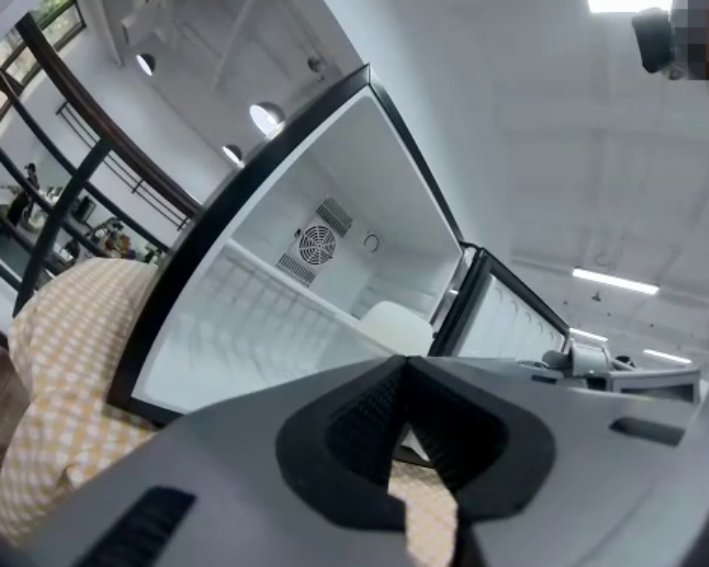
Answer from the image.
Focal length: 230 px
Prompt: So how much further back is the spot at pixel (552, 250) than the spot at pixel (287, 80), then, in metres? Leave out the unit.
Response: 0.87

Prompt: How far is the spot at pixel (454, 46) to the spot at pixel (455, 103), in metres? Leave out the unit.
Response: 0.58

Prompt: Please tell me the depth of the spot at pixel (434, 310) as seen from the camera. Measure in metres. Leave out the unit.
Response: 0.43

Prompt: Estimate depth: the spot at pixel (455, 103). Measure in metres. Leave out the unit.
Response: 1.54

Prompt: What's the camera depth reading for the spot at pixel (476, 43), in metres? Leave out the unit.
Response: 1.27

